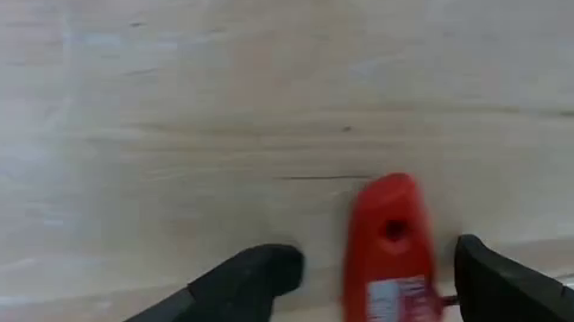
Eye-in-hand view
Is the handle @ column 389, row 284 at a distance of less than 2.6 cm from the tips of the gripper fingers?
yes
